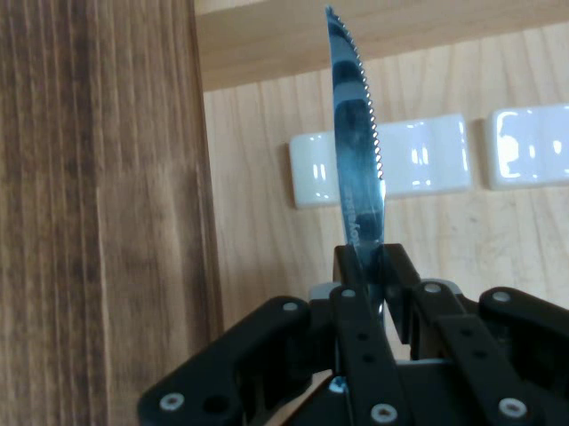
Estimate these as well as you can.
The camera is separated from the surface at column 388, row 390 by ninety-nine millimetres.
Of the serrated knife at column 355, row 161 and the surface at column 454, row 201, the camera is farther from the surface at column 454, row 201.
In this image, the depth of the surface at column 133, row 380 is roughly two hundred thirty millimetres.
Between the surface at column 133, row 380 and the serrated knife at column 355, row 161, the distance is one hundred thirty-two millimetres.
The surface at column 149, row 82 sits two hundred fifty-three millimetres from the camera.
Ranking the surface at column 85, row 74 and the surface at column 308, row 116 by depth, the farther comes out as the surface at column 308, row 116.
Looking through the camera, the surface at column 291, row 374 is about one hundred forty-one millimetres away.
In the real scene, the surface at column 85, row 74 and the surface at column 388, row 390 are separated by two hundred twenty-one millimetres, point to point.
